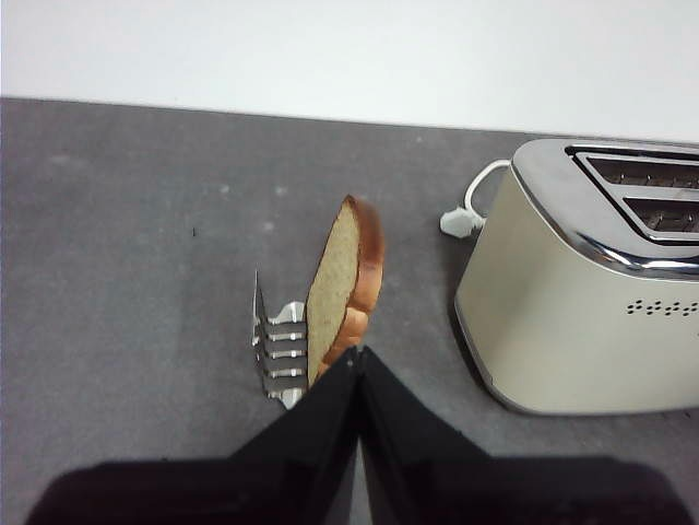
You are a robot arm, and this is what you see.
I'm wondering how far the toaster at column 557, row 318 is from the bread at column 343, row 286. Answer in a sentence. Between the bread at column 343, row 286 and the toaster at column 557, row 318, the distance is 14.6 cm.
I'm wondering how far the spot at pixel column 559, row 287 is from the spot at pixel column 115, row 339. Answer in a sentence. Between the spot at pixel column 115, row 339 and the spot at pixel column 559, row 287, the distance is 34.0 cm.
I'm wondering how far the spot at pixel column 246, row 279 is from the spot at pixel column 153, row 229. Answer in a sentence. Between the spot at pixel column 153, row 229 and the spot at pixel column 246, row 279, the distance is 11.7 cm.
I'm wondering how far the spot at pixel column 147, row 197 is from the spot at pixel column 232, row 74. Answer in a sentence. Between the spot at pixel column 232, row 74 and the spot at pixel column 147, row 197, the distance is 23.5 cm.
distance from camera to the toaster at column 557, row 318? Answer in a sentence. The z-distance from the camera to the toaster at column 557, row 318 is 33.3 cm.
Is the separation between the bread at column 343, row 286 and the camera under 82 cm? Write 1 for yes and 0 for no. 1
